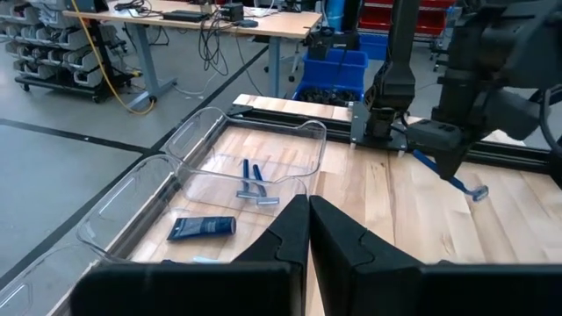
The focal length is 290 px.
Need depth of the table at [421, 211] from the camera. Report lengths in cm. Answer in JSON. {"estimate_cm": 50}
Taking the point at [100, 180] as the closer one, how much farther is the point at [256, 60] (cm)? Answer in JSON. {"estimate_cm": 178}
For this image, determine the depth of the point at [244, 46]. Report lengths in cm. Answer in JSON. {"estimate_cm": 385}
